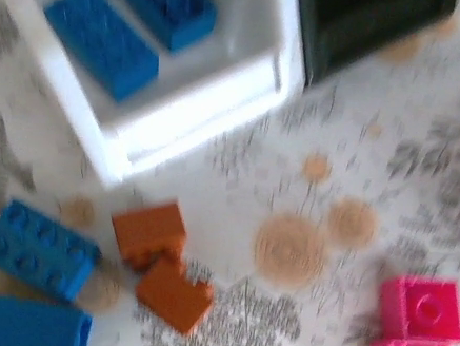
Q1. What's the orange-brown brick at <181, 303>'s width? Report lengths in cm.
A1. Maybe 2.0 cm.

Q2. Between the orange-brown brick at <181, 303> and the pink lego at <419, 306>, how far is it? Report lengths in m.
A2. Roughly 0.121 m in a straight line.

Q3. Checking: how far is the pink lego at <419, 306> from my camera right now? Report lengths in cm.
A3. The depth is 20.5 cm.

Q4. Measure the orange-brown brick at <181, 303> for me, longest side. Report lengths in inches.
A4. About 1.2 in.

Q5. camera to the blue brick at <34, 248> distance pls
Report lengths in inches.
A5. Its depth is about 7.5 in.

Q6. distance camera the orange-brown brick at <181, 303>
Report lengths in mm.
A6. Its depth is about 180 mm.

